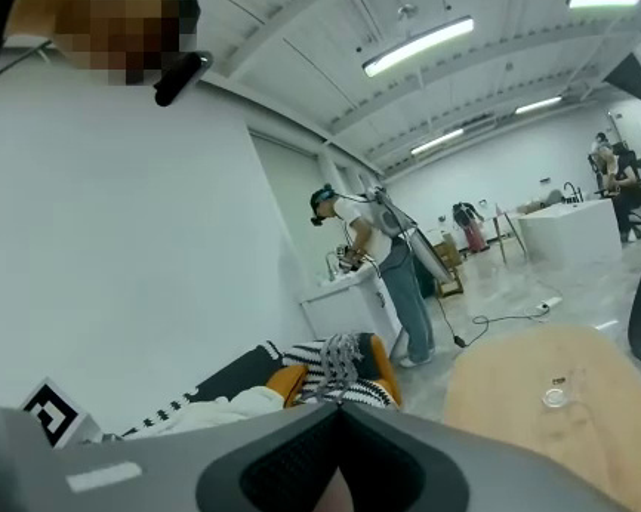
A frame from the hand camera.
Operator: Let me know how far beyond the surface at (x=518, y=351) the surface at (x=250, y=212) sits along the viewing direction. No need to be exact. Don't use digits.
Robot: one hundred fourteen centimetres
Operator: camera to the surface at (x=253, y=219) distance pls
No need to be exact. Don't use digits.
Robot: one hundred sixty-one centimetres
Operator: Would the surface at (x=404, y=250) be more than 73 centimetres from the camera in this shot?
Robot: yep
Operator: I wonder if the surface at (x=243, y=199) is further away from the camera than the surface at (x=148, y=262).
Robot: yep
